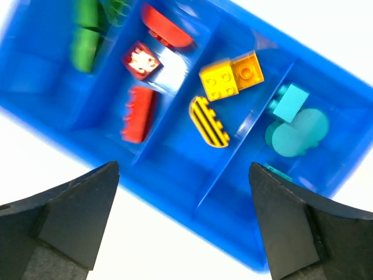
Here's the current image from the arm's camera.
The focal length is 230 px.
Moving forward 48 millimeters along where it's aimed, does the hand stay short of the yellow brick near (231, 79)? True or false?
True.

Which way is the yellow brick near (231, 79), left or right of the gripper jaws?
right

